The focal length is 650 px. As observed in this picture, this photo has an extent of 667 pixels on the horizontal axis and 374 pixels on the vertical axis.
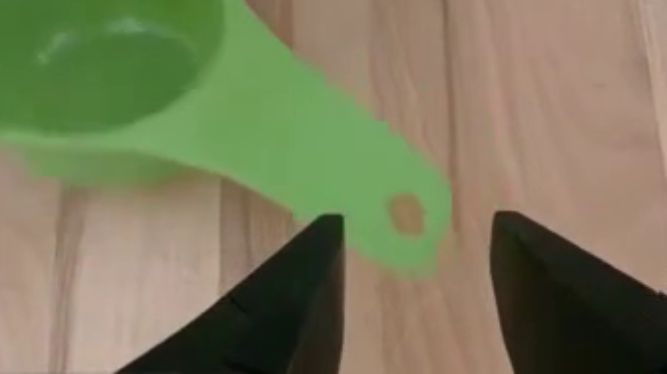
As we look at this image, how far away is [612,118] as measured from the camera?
8.06 inches

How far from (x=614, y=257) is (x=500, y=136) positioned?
0.051m

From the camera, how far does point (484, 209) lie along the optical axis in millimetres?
198

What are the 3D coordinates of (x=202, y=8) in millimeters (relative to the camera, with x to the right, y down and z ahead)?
(-36, -49, 176)

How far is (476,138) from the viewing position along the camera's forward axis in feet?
0.663

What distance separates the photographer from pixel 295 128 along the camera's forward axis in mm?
166

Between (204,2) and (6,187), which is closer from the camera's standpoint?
(204,2)

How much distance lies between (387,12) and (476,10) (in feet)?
0.099

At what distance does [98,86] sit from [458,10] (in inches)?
4.54

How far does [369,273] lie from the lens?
19.4cm

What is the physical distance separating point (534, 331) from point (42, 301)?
0.151 metres

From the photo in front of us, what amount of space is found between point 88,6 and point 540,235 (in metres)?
0.146

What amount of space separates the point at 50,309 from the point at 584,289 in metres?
0.160

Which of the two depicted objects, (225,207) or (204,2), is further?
(225,207)

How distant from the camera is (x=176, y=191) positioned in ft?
0.642

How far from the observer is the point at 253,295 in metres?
0.076

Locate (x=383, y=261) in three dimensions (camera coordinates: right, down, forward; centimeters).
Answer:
(1.5, 2.2, 19.4)

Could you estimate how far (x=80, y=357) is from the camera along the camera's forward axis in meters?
0.188

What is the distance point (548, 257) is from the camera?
85 mm

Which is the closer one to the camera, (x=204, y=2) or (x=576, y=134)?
(x=204, y=2)

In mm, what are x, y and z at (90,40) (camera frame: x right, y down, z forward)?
(-71, -43, 188)
